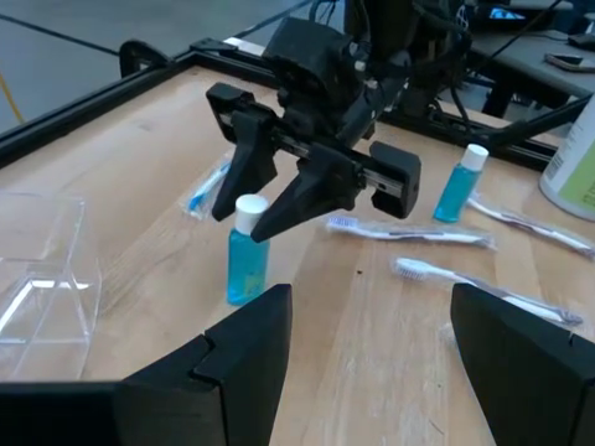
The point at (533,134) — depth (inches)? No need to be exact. 22 in.
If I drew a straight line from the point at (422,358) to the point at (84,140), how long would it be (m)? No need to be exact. 0.41 m.
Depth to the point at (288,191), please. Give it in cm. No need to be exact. 27 cm.
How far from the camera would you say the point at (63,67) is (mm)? 2455 mm.
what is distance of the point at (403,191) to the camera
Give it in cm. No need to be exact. 27 cm.
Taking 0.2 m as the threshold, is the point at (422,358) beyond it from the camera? Yep.
